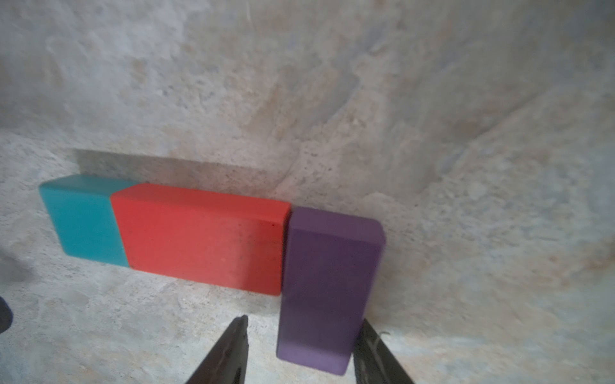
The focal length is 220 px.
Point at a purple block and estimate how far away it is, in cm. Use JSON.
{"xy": [315, 268], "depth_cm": 7.0}
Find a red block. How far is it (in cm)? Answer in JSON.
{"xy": [201, 236], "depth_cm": 7.3}
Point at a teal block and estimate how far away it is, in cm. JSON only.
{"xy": [75, 196], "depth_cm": 7.6}
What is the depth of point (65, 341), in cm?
15.2
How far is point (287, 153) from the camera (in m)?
0.075
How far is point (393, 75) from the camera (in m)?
0.062
